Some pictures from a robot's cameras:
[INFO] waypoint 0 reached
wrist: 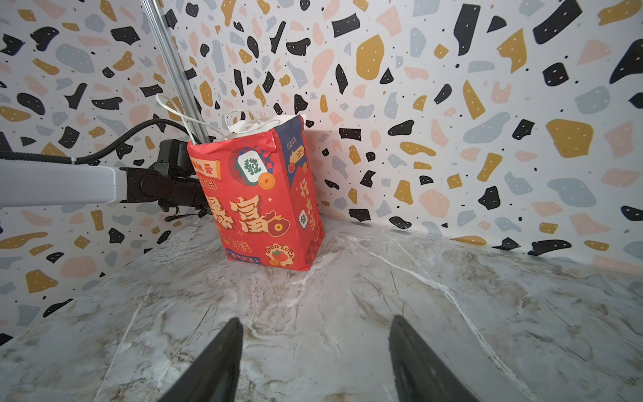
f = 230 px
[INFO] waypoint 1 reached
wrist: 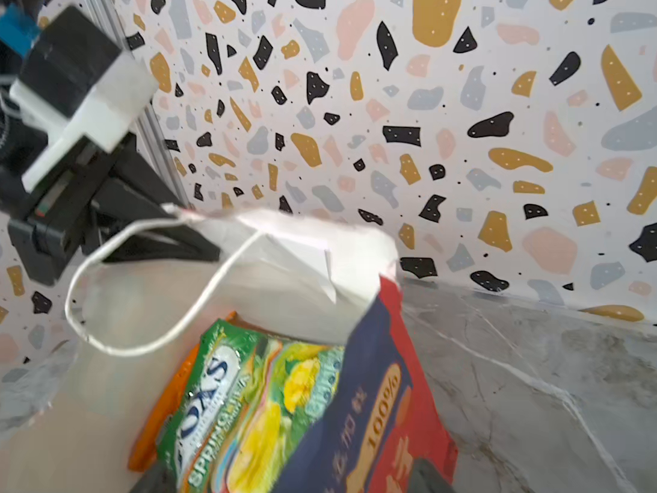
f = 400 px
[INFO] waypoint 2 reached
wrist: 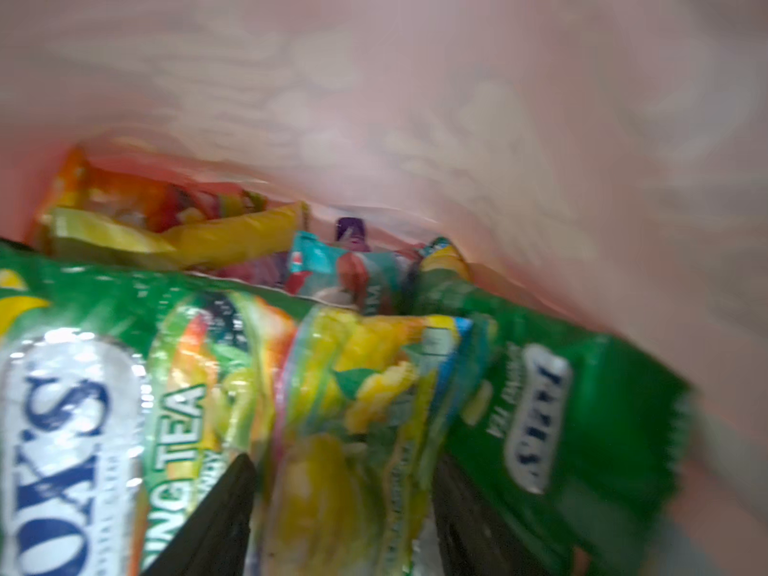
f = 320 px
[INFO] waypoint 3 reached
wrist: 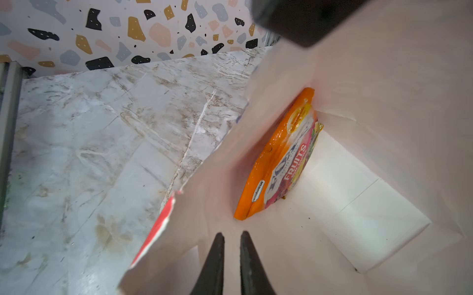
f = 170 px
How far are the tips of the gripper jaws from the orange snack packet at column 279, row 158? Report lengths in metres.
0.072

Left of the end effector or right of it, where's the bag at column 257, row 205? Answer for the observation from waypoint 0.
left

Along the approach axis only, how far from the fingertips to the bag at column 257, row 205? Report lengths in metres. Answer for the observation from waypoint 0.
0.284

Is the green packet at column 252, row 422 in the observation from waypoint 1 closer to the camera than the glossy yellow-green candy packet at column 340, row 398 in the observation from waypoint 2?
no

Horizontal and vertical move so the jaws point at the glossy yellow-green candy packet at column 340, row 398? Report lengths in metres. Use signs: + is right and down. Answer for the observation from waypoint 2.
[+0.000, -0.011]

